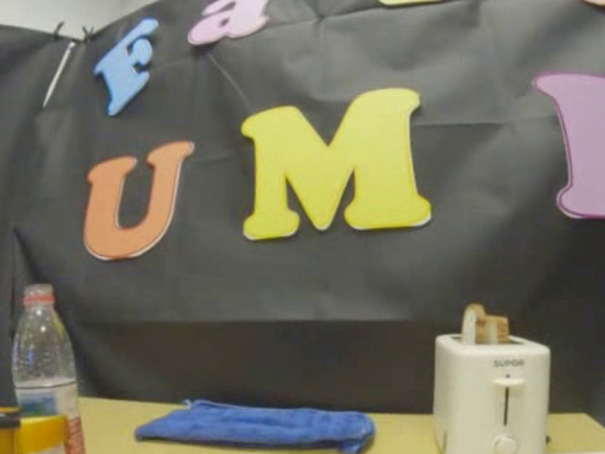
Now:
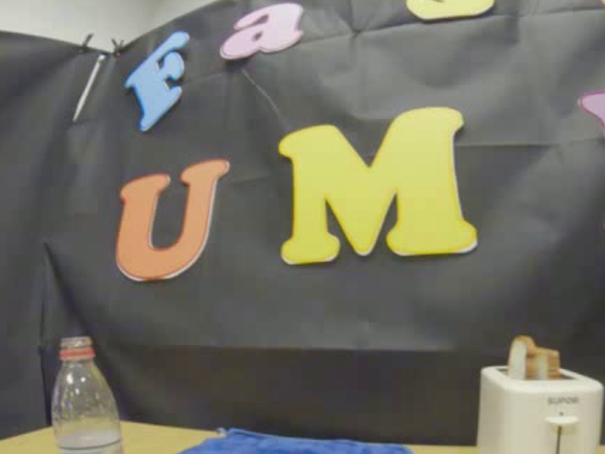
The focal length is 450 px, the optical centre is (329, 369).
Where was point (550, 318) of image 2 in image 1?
[503, 289]
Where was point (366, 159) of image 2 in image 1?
[326, 138]
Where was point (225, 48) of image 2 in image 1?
[192, 34]
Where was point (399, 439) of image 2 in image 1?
[358, 407]
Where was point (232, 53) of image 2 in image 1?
[199, 38]
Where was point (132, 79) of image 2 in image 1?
[101, 66]
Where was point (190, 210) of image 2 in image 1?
[155, 190]
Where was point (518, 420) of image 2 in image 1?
[467, 383]
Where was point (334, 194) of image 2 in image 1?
[294, 172]
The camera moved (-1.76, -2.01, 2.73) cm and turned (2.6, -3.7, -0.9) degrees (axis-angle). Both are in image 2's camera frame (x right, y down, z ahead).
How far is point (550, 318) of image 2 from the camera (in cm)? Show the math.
Match in image 1: (503, 289)
Lens distortion: too large to triangulate
Estimated depth: about 60.3 cm
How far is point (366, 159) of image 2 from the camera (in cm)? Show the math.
Match in image 1: (326, 138)
Lens distortion: too large to triangulate
Estimated depth: about 71.5 cm
